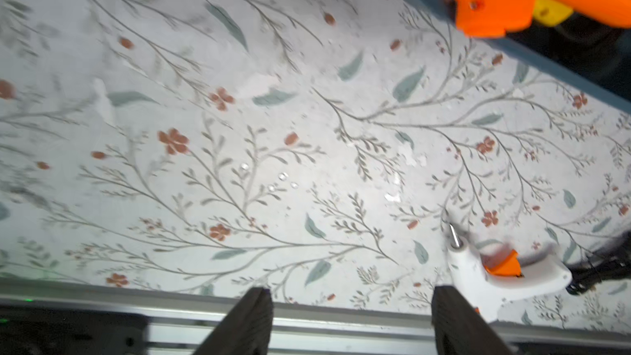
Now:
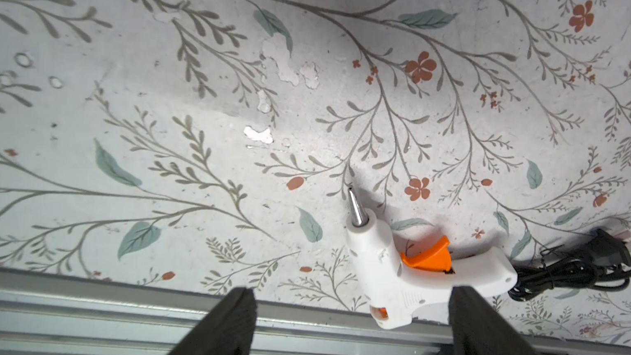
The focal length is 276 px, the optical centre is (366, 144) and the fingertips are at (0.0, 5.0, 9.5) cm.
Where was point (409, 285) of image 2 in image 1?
[494, 288]
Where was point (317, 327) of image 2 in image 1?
[424, 332]
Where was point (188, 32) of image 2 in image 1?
[361, 149]
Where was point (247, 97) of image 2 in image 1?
[388, 177]
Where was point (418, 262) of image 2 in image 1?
[496, 270]
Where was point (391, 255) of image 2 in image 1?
[480, 266]
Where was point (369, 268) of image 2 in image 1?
[466, 277]
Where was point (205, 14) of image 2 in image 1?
[371, 139]
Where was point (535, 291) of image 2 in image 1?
[587, 286]
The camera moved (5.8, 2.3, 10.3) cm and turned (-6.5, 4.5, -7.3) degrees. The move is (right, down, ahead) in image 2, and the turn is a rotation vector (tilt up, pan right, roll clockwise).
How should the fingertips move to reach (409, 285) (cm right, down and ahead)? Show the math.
Same point in image 1: (494, 288)
Lens distortion: small, but non-square pixels can throw off triangulation
Depth by eye ≈ 19.2 cm
Right of the camera ≈ 3.0 cm
Down from the camera ≈ 9.2 cm
From the fingertips = (right, down, depth) - fingertips = (3.0, 9.2, 19.2) - (0.0, 5.0, 9.5) = (3.0, 4.2, 9.7) cm
Between the fingers? no
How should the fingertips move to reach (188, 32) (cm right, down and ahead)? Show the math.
Same point in image 1: (361, 149)
Lens distortion: small
Corrected for the turn = (361, 149) rotated by (6.5, -4.5, 7.3) degrees = (341, 116)
Parallax in x = 341 - 188 = 153 px
Pixels from centre = 341 - 366 = -25 px
Depth = (focal length · move right - pixels from centre · move ahead) / parallax = (276 · 5.8 - (-25) · 10.3) / 153 = (1600.8 - (-257.5)) / 153 = 1858.3 / 153 = 12.1 cm
Right of the camera ≈ -7.8 cm
Down from the camera ≈ -4.6 cm
From the fingertips = (right, down, depth) - fingertips = (-7.8, -4.6, 12.1) - (0.0, 5.0, 9.5) = (-7.8, -9.6, 2.6) cm
Between the fingers? no
